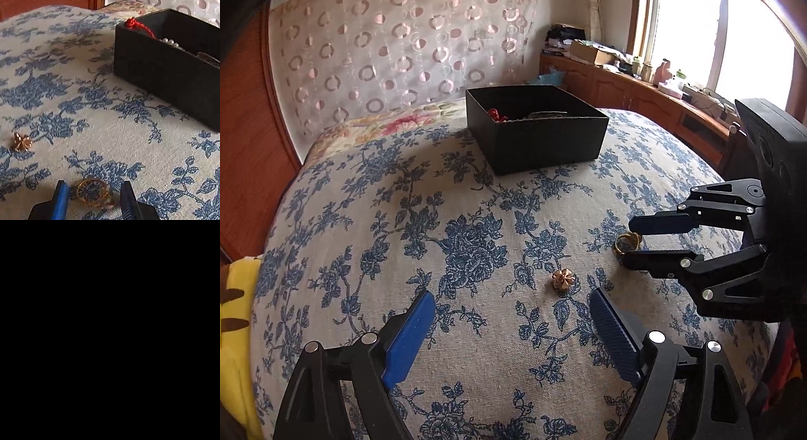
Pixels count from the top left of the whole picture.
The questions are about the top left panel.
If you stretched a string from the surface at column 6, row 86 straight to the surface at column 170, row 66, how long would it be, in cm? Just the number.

16.2

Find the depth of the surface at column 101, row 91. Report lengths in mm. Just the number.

198

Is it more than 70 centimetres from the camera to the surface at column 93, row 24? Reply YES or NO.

NO

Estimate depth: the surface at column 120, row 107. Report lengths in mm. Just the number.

184

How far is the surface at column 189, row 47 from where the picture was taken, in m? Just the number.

0.263

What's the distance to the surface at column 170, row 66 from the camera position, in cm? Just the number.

17.0

